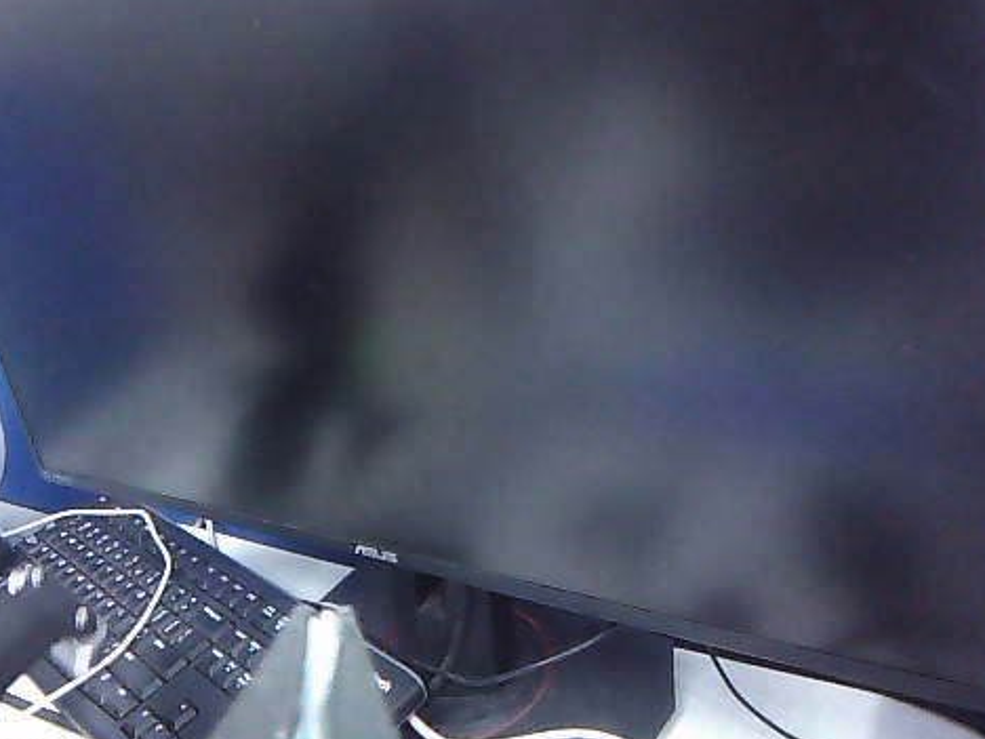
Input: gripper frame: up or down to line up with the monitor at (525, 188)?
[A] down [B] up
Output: [A] down
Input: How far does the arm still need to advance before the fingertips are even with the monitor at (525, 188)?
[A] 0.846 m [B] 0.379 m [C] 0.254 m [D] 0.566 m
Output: [C] 0.254 m
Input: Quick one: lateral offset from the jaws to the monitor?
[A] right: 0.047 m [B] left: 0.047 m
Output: [A] right: 0.047 m
